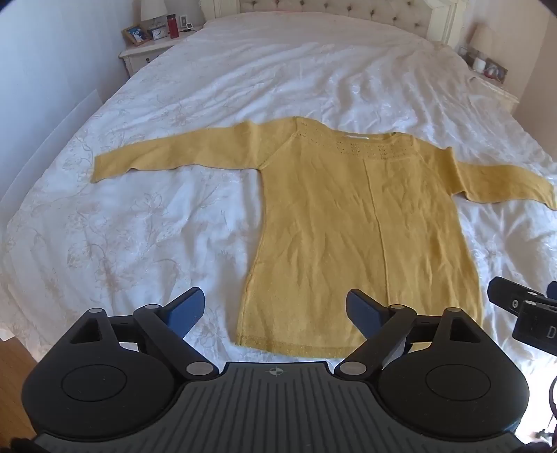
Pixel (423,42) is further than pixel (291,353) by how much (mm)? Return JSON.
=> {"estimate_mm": 704}
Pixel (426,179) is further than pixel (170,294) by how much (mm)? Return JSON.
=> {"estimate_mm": 140}
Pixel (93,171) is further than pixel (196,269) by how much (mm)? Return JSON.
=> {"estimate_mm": 96}
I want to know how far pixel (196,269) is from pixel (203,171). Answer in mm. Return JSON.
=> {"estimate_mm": 202}
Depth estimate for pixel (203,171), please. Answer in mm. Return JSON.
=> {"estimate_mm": 480}
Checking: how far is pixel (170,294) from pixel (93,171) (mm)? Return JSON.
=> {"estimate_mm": 372}
